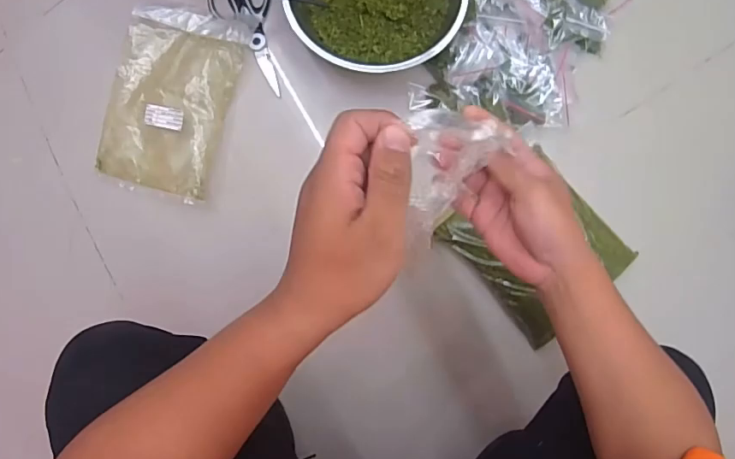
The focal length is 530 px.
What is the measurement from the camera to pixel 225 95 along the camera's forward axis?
0.667 m

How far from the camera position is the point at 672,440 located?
1.106 feet

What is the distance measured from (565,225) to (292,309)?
227 mm

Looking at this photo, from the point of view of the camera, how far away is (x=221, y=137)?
685 millimetres

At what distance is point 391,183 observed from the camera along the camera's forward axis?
0.293m

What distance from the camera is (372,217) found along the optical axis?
28.8 centimetres

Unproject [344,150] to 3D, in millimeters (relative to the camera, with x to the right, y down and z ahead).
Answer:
(-13, -45, 300)

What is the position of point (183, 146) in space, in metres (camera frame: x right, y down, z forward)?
(-0.241, -0.110, 0.661)

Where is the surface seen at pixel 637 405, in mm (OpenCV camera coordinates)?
(214, 135, 359)

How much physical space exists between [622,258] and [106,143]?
72.6 centimetres

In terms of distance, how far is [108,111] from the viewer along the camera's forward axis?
68.1 centimetres

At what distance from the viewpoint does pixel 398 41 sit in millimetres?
648

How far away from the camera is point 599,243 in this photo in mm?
639

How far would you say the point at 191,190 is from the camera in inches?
25.71

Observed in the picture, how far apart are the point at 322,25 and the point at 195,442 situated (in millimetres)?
542
